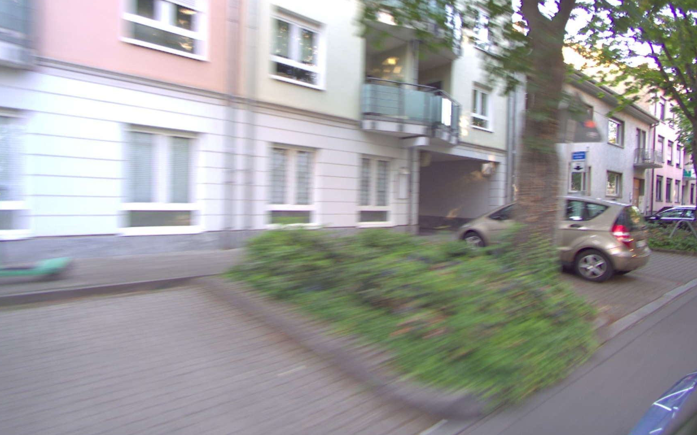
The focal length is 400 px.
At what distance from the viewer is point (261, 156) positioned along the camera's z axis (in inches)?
358

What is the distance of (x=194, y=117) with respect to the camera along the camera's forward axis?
806 centimetres

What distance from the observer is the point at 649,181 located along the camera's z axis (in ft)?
97.0

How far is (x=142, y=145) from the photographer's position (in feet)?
25.2

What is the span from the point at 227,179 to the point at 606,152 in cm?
2318

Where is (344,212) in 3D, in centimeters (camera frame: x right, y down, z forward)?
(-12, -15, 1074)

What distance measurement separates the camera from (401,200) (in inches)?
481

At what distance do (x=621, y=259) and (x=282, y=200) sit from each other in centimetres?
705

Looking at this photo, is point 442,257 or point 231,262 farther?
point 231,262

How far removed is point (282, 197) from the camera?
9.79 meters

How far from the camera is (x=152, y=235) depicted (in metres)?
7.64

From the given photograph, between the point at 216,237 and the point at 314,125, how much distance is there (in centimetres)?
357

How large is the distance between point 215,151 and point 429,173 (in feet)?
40.1

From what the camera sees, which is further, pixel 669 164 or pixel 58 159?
pixel 669 164

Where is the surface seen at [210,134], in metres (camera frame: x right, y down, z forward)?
(-2.87, -1.66, 8.28)

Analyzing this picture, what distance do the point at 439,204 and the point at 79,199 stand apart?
14374 mm

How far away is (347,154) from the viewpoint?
1072cm

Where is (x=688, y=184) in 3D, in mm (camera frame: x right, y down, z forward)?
(32286, -3010, 38884)

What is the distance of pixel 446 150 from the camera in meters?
13.5

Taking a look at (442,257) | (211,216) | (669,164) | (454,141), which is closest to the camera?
(442,257)

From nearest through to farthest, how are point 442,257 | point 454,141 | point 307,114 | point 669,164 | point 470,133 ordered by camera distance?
point 442,257
point 307,114
point 454,141
point 470,133
point 669,164

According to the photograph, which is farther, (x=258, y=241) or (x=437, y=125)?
(x=437, y=125)

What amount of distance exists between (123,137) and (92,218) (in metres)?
1.49
